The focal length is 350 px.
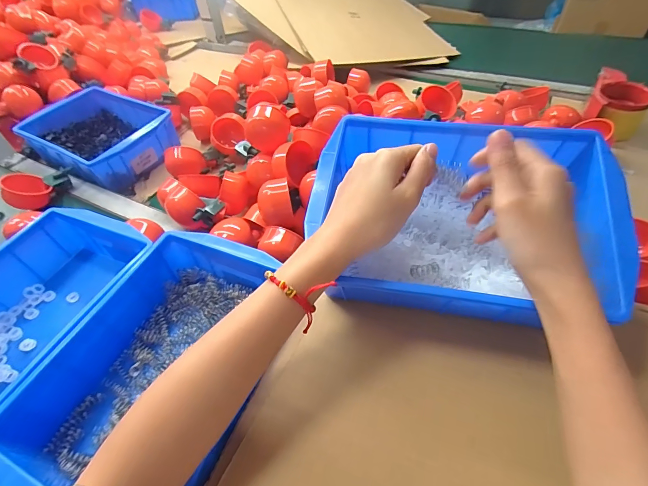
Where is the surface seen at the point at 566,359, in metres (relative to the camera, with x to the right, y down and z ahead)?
(0.149, 0.072, 0.213)

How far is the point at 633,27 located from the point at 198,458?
242.0 centimetres

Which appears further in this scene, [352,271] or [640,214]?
[640,214]

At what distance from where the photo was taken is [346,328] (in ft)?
1.081

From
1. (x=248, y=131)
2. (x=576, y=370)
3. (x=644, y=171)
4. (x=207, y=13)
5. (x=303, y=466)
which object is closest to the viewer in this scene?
(x=576, y=370)

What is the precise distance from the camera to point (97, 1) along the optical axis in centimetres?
112.2

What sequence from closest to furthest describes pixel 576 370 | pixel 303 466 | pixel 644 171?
1. pixel 576 370
2. pixel 303 466
3. pixel 644 171

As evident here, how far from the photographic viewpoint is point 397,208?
0.849 ft

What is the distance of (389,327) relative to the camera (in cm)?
32.7

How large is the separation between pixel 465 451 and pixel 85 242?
1.765ft

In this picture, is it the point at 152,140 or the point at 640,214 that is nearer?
the point at 640,214

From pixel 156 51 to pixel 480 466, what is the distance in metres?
1.119

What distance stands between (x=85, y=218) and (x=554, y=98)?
84.4 cm

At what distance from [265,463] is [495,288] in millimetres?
232

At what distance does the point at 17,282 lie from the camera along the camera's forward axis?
44.0 centimetres

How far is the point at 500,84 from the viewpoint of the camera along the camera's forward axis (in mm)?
689

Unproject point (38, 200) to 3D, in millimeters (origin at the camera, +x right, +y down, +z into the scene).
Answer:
(-471, -71, 579)

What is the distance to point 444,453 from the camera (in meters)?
0.263

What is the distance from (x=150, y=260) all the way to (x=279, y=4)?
0.793 m

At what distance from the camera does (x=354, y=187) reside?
272 millimetres

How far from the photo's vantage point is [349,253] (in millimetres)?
255

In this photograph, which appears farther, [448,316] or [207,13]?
[207,13]

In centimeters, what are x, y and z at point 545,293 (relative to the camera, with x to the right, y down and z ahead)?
(14.0, 3.2, 22.1)
